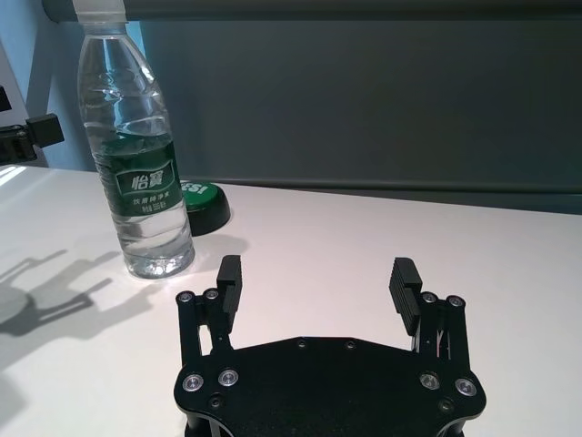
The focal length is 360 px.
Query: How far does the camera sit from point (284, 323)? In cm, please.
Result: Maybe 28 centimeters.
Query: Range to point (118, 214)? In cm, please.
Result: That's 29 centimeters.
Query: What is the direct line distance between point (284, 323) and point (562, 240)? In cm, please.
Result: My estimate is 31 centimeters.
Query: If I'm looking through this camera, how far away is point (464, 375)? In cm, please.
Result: Point (464, 375) sits about 10 centimeters away.
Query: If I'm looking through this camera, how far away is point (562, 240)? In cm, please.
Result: 38 centimeters.
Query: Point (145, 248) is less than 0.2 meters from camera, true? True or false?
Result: False
